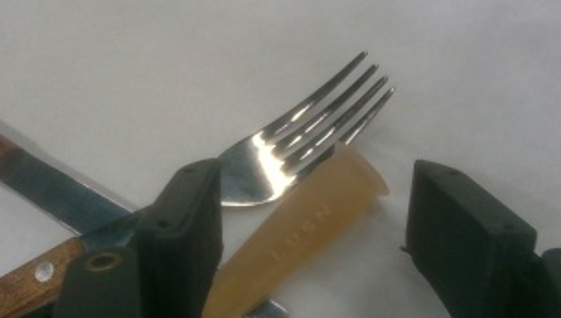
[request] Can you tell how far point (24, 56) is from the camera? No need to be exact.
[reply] 164 millimeters
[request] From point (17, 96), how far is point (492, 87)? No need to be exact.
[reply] 176 millimeters
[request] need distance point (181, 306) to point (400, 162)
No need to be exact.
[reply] 83 millimeters
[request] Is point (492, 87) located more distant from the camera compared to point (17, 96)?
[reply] No
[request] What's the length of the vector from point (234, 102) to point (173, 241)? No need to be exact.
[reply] 83 millimeters
